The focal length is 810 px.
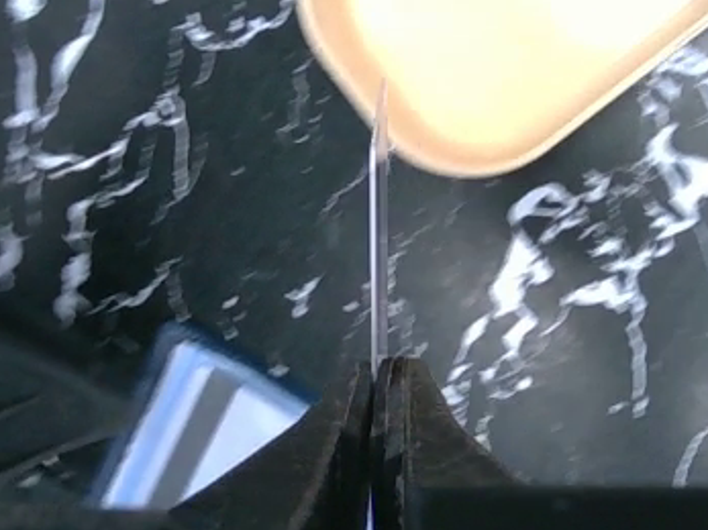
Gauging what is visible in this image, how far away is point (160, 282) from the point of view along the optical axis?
1.103ft

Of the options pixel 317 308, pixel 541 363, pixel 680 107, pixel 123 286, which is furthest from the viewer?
pixel 123 286

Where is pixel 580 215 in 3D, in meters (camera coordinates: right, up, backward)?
(0.080, 0.018, -0.279)

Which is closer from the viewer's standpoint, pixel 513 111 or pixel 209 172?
pixel 513 111

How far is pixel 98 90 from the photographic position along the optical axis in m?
0.328

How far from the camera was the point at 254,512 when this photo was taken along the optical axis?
0.077 metres

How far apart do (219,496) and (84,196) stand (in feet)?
0.917

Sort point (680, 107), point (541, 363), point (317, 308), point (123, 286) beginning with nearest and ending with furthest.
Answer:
point (680, 107), point (541, 363), point (317, 308), point (123, 286)

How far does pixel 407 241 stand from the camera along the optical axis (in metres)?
0.300

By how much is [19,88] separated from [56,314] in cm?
9.5

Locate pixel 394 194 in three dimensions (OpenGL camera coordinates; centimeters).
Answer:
(1.6, 2.6, -29.8)

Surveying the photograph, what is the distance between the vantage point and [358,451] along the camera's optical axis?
98 millimetres

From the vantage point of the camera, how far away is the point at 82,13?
1.060 ft

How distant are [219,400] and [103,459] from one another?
7.7cm

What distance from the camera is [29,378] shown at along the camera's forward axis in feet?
0.883

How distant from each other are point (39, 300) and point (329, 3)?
0.603 ft

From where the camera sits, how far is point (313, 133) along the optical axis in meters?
0.303

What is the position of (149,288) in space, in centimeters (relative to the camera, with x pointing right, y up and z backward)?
(-8.3, -1.0, -33.8)

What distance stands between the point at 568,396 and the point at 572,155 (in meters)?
0.089

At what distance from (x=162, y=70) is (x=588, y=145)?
164mm

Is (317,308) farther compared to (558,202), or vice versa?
(317,308)

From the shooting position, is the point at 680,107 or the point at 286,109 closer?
the point at 680,107

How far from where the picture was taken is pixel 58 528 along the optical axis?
34 millimetres
